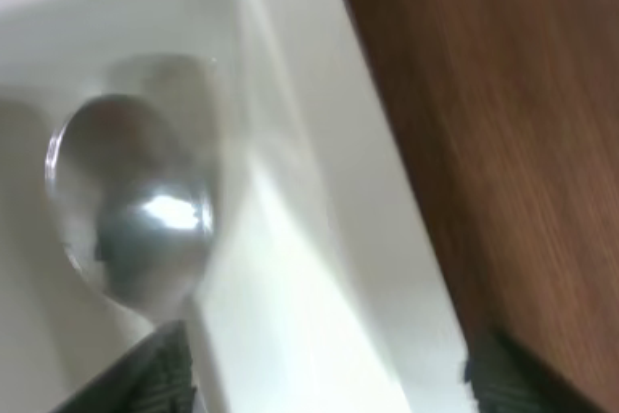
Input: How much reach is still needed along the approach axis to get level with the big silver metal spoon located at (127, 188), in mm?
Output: About 62 mm
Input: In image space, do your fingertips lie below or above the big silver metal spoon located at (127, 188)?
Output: Below
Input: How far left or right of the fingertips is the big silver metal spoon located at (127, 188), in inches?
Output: 2.3 in to the left
